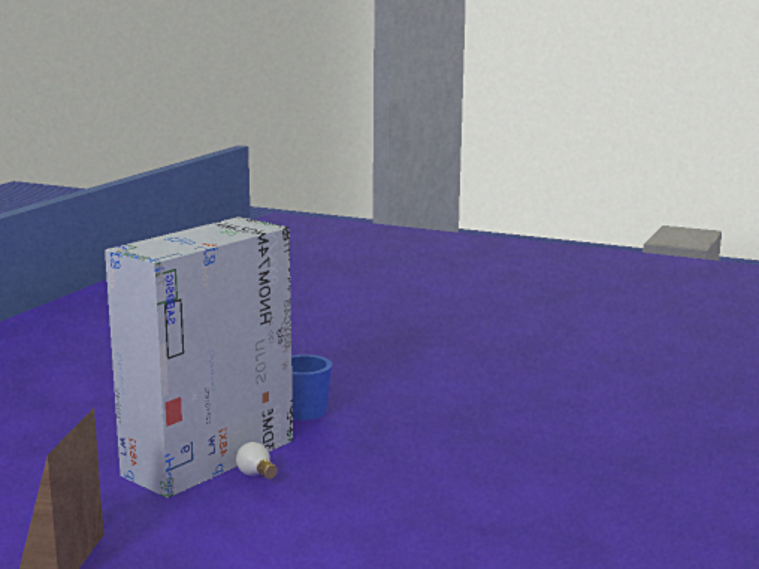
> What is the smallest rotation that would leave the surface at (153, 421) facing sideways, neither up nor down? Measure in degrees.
0 degrees
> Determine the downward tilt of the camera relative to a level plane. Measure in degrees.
16 degrees
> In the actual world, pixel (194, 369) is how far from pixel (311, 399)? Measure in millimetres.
166 mm
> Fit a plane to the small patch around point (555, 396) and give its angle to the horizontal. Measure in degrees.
0 degrees
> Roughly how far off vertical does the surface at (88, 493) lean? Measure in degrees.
0 degrees
